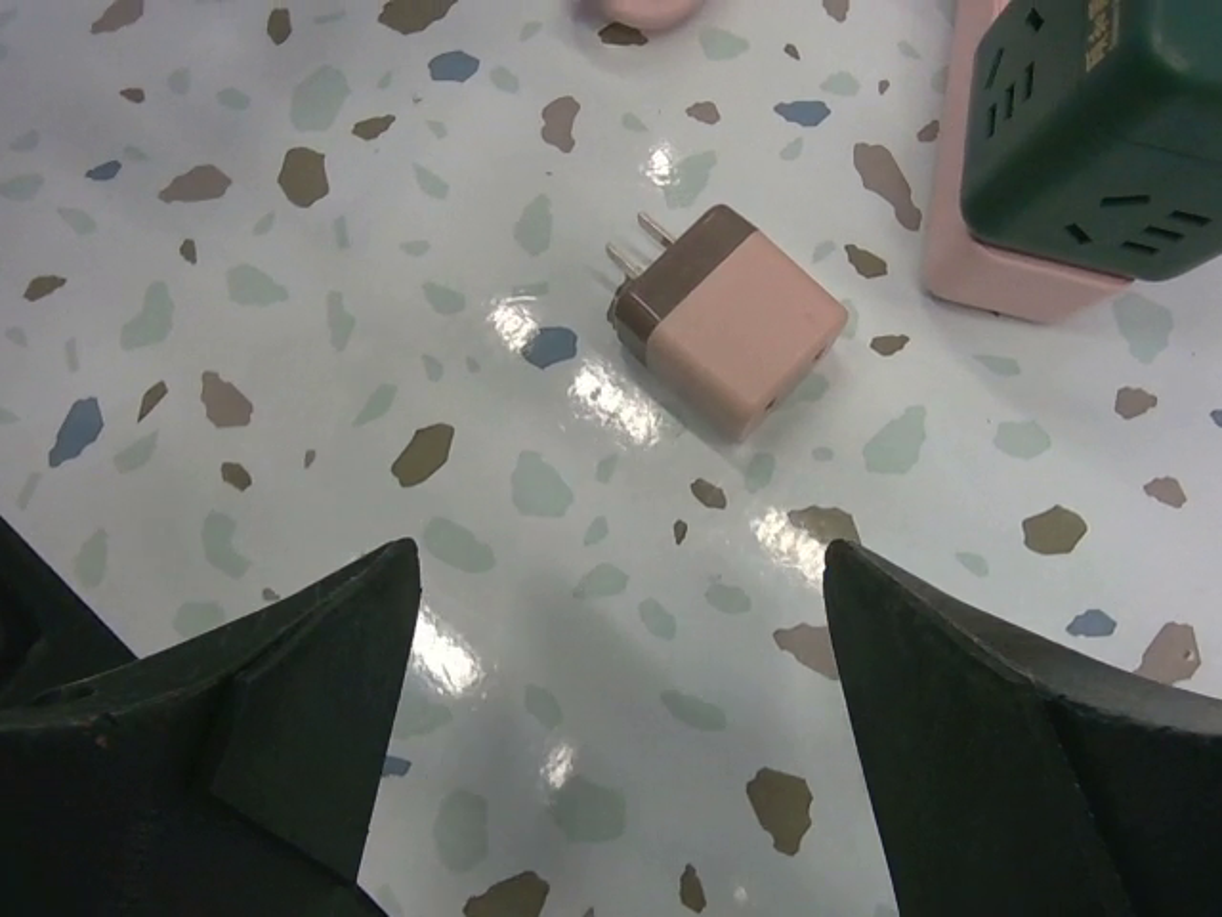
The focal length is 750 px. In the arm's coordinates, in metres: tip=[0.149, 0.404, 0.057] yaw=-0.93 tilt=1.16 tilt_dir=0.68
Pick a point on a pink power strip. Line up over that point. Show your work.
Pink power strip: pixel (969, 272)
Going straight down, the gripper lands at: (635, 588)
Gap right in the image ≈ 0.084 m
Gap up in the image ≈ 0.074 m
Image right, in the arm's axes = (cos(yaw), sin(yaw)) = (cos(-0.93), sin(-0.93)) = (0.598, -0.802)
Image up, in the arm's axes = (-sin(yaw), cos(yaw)) = (0.802, 0.598)
Move = gap right × image right + gap up × image up = 0.084 × (0.598, -0.802) + 0.074 × (0.802, 0.598) = (0.110, -0.023) m
New position = tip + move = (0.149, 0.404) + (0.110, -0.023) = (0.259, 0.381) m
Distance to move = √(0.110² + (-0.023)²) = 0.112 m
Already lined up (within 0.02 m)? 0.112 ≥ 0.02, so no
